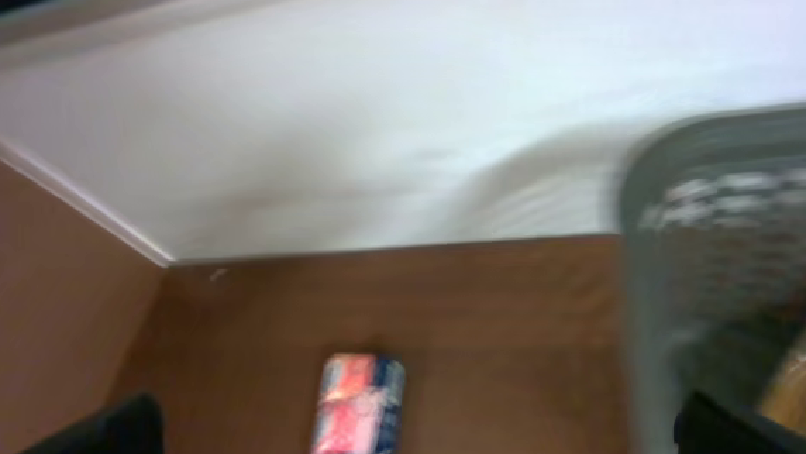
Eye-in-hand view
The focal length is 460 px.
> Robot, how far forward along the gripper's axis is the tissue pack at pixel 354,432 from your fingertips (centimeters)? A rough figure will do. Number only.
27
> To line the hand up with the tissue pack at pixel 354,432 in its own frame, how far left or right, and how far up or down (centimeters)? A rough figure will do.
left 10, then down 30
